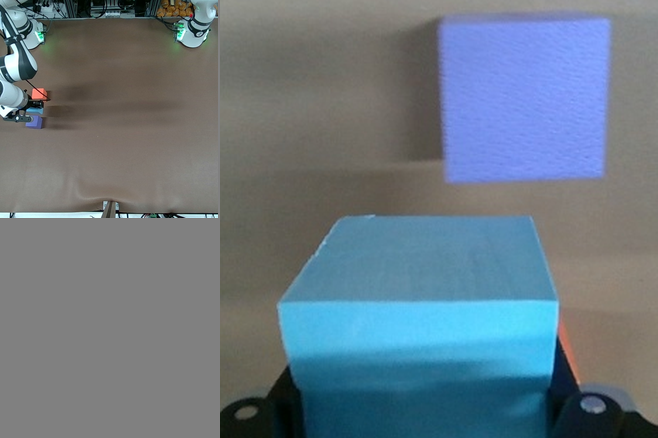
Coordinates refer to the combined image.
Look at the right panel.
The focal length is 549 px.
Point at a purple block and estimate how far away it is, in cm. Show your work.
Pixel: (524, 98)
Edges: (441, 101), (607, 97)
Apparent size = sqrt((607 - 441)^2 + (101 - 97)^2) = 166 px
Physical size ≈ 5.9 cm
Distance from the camera = focal length * physical size / apparent size = 549 * 5.9 / 166 = 19.5 cm
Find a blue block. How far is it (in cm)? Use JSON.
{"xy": [419, 360], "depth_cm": 12.1}
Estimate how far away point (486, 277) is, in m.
0.13
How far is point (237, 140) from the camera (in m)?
0.26
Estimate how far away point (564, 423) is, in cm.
10.8
